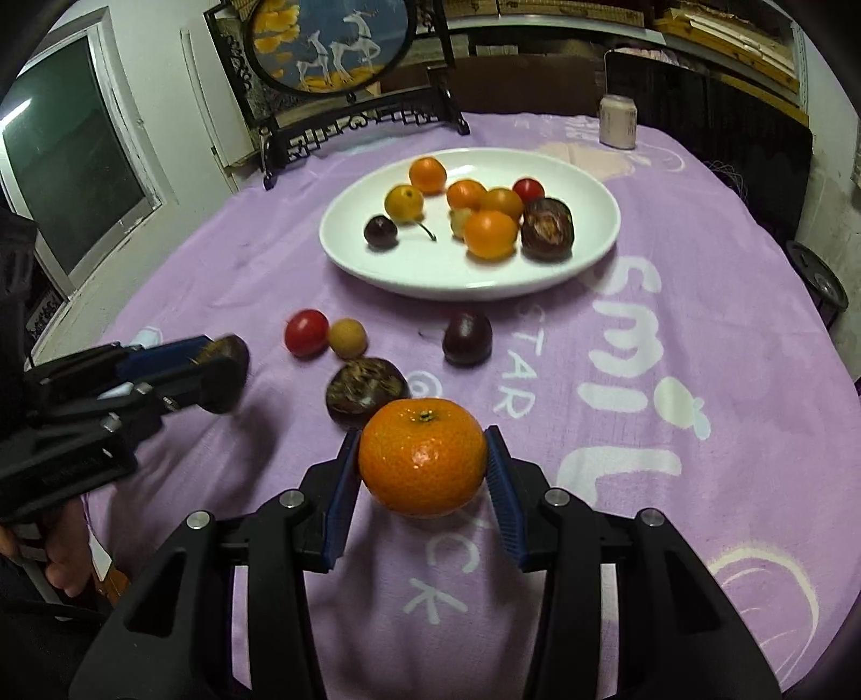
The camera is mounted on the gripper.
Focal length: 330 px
### If the two objects were slid sideways until they lined up along the camera's line of sight, which would be blocked from view, the red tomato at column 306, row 334 or the mandarin at column 423, row 450?
A: the mandarin
B: the red tomato
B

### Pulled directly away from the camera, would the red tomato at column 306, row 334 lead the way ahead of the mandarin at column 423, row 450?
A: no
B: yes
B

